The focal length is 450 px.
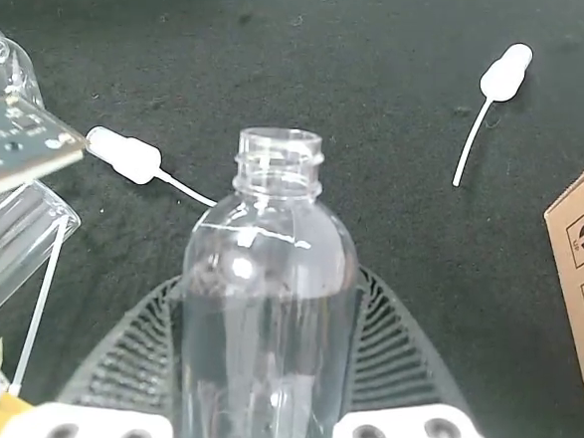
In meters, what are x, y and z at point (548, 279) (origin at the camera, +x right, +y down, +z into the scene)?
(0.128, 0.030, 0.230)

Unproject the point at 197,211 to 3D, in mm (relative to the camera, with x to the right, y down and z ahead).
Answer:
(-52, -4, 247)

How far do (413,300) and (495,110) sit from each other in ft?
0.43

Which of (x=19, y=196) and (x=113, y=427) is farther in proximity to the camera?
(x=19, y=196)

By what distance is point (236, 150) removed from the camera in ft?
0.86

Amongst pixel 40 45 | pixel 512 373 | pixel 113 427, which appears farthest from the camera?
pixel 40 45

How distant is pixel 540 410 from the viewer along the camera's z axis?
0.671 ft

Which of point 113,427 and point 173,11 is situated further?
point 173,11

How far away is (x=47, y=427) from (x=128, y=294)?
6.26 inches

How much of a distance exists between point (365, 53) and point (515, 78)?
0.09 m

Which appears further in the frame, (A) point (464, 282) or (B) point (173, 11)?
(B) point (173, 11)

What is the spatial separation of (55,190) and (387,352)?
0.22 meters

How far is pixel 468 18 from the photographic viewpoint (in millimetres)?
308

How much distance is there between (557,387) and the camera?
0.21 metres

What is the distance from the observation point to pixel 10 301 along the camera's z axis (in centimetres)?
22.7

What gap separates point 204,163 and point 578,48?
0.25 metres

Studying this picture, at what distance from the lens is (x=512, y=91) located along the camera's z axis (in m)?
0.28

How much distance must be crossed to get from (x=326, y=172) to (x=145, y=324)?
0.560 feet

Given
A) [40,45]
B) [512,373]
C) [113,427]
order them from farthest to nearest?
[40,45] > [512,373] > [113,427]

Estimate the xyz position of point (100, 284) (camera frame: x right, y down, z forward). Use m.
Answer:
(-0.097, 0.033, 0.230)

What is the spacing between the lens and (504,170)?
0.26 metres

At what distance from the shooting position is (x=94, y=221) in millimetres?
244

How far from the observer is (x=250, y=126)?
270 millimetres
